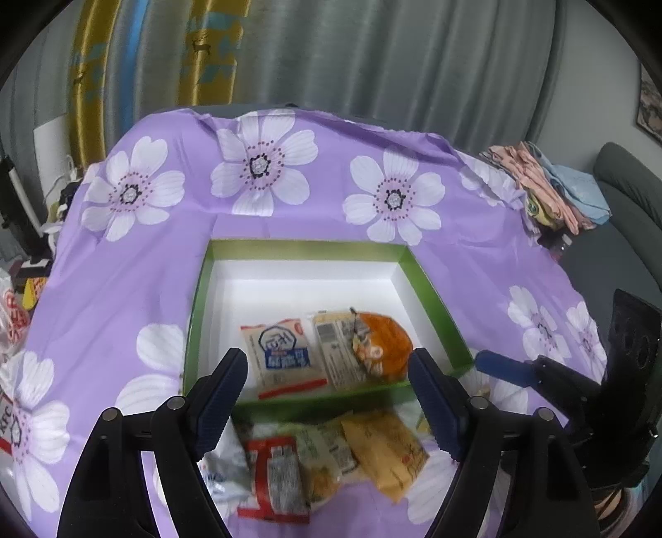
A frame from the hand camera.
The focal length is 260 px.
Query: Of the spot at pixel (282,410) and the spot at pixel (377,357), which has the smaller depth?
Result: spot at pixel (282,410)
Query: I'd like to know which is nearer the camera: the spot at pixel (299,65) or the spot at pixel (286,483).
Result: spot at pixel (286,483)
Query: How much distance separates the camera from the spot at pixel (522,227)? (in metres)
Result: 0.588
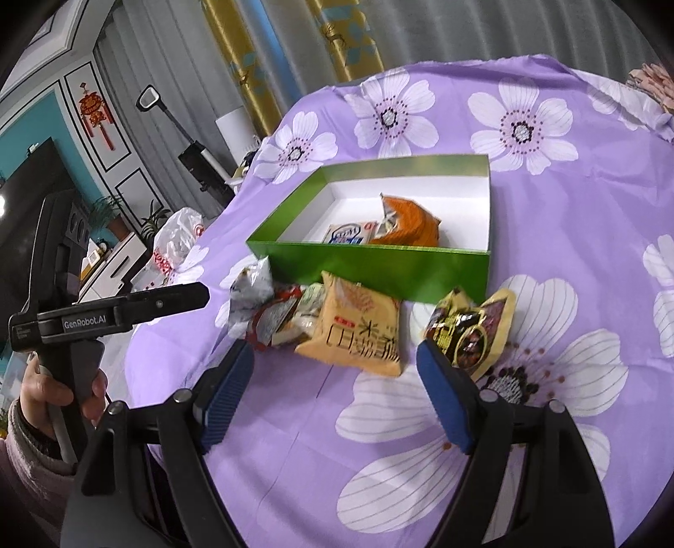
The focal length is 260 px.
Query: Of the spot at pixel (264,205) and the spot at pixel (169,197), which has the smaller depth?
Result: spot at pixel (264,205)
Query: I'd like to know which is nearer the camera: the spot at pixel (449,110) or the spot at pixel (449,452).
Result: spot at pixel (449,452)
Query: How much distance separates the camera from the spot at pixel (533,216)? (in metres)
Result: 0.259
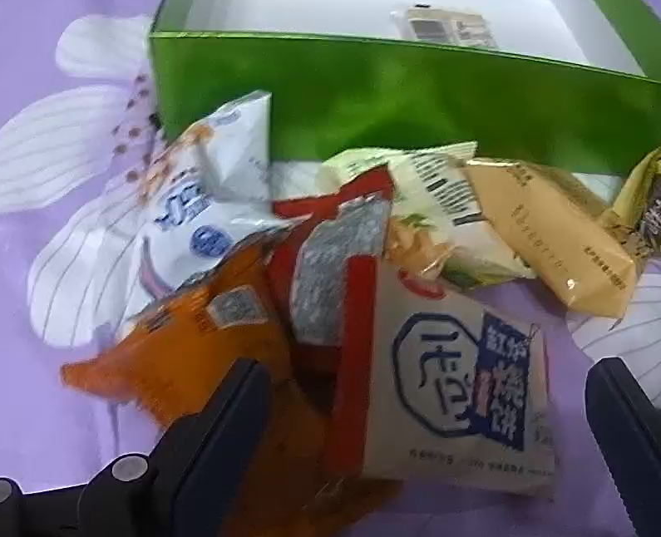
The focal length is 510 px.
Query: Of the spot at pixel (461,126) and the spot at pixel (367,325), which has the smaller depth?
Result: spot at pixel (367,325)
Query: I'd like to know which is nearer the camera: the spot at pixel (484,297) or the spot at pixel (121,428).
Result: spot at pixel (121,428)
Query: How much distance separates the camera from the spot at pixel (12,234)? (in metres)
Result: 0.200
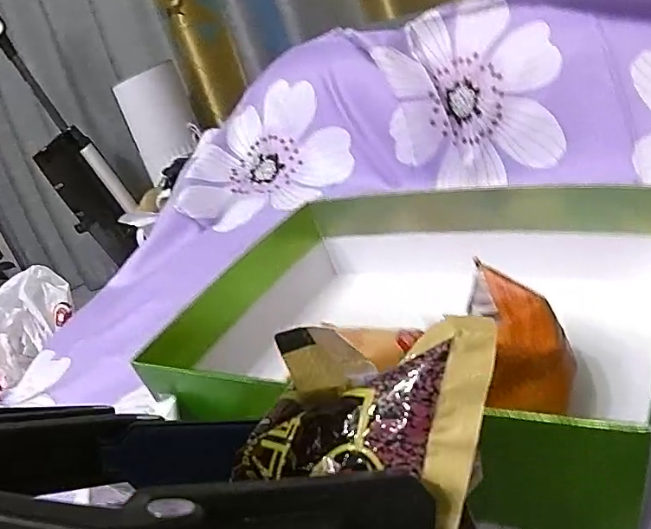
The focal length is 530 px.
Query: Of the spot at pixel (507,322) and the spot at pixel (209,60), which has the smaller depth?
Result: spot at pixel (507,322)
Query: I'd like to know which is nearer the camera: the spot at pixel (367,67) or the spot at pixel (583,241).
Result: spot at pixel (583,241)
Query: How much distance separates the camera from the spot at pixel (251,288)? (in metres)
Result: 0.376
